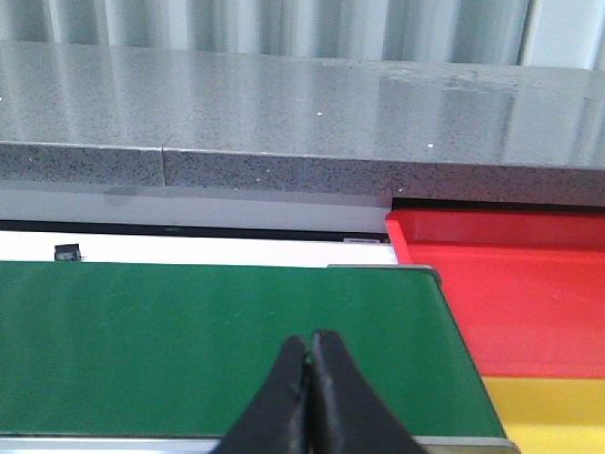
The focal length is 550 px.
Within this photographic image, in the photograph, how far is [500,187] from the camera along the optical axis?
521 mm

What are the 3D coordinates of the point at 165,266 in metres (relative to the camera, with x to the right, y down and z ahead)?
(-0.093, 0.027, 0.373)

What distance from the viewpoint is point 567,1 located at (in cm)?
94.4

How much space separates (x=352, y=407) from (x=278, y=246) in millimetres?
471

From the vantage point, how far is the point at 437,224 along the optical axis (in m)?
0.551

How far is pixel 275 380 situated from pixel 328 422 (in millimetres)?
14

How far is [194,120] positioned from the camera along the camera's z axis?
1.978 feet

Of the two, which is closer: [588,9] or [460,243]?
[460,243]

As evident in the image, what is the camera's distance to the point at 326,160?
1.693 ft

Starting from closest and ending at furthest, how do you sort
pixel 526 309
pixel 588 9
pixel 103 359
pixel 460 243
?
pixel 103 359
pixel 526 309
pixel 460 243
pixel 588 9

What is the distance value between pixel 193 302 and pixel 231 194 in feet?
0.726

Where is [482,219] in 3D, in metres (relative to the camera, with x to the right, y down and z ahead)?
(0.180, -0.008, 0.546)

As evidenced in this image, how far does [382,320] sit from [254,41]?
764 mm

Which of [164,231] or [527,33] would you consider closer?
[164,231]

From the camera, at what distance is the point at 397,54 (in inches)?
38.99

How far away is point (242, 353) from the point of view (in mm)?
297

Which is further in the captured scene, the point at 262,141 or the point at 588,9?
the point at 588,9

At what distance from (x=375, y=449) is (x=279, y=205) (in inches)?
19.31

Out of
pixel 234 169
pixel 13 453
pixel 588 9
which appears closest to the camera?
pixel 13 453

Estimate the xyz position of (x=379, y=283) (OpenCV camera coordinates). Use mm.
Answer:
(51, 38, 364)

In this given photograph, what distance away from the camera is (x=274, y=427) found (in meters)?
0.078

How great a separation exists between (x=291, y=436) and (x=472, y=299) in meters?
0.428

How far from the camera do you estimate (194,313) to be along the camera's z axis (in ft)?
1.074
